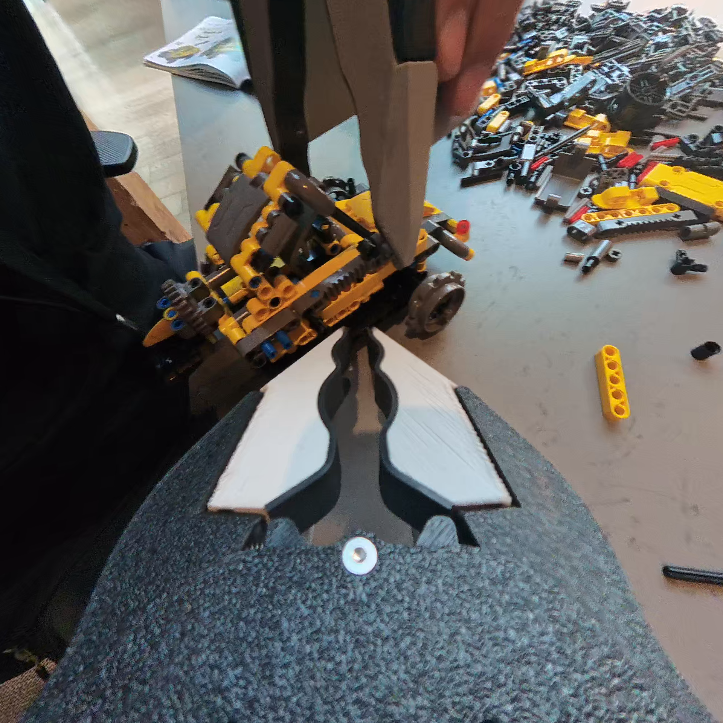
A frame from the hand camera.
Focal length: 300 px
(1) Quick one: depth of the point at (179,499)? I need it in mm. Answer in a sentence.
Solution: In camera coordinates, the point at (179,499) has a depth of 64 millimeters.
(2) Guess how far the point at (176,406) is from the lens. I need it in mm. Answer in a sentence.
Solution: Measured from the camera, the point at (176,406) is 290 millimeters away.
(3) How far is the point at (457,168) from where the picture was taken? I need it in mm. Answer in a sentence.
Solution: Along the camera's viewing axis, the point at (457,168) is 246 millimeters out.
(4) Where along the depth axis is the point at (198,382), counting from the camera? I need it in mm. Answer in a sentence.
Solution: The point at (198,382) lies at roughly 201 millimeters from the camera.
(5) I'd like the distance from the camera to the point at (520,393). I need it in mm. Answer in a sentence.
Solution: The z-distance from the camera to the point at (520,393) is 166 millimeters.
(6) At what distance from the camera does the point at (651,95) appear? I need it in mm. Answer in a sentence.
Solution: The point at (651,95) sits 215 millimeters from the camera.
